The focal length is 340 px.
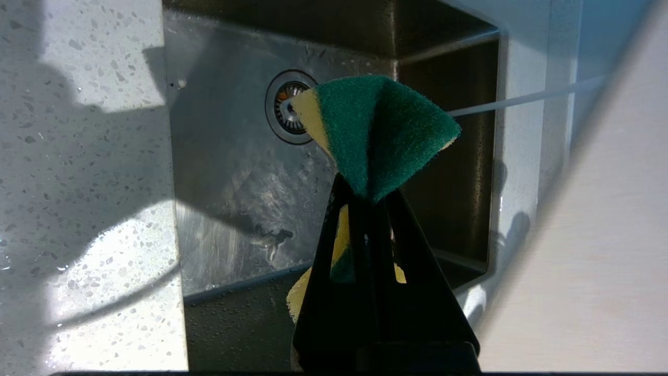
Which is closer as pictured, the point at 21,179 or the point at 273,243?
the point at 21,179

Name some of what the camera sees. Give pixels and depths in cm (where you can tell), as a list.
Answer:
- folded sponge (376, 130)
- board (599, 261): 61.2 cm
- steel basin (229, 182): 48.3 cm

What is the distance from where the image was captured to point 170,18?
431 mm

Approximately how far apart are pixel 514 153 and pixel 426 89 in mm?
189

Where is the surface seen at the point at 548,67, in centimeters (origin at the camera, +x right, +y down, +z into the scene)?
(40.4, -23.8, 63.4)

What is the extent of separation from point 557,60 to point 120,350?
0.768 meters

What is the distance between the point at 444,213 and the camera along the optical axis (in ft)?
2.042

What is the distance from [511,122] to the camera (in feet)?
1.777

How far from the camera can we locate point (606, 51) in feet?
1.869

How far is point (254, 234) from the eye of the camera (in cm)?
51.3

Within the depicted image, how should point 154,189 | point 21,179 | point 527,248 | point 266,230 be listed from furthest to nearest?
point 527,248 → point 266,230 → point 154,189 → point 21,179

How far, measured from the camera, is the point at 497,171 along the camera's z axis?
54.4 centimetres

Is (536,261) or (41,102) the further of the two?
(536,261)

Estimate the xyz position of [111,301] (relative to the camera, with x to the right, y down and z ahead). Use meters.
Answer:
(-0.139, 0.067, 0.209)

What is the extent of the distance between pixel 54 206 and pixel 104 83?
7.5 centimetres

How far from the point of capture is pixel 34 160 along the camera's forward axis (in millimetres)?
180

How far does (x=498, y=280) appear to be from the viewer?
0.580 m

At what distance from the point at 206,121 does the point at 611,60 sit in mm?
663
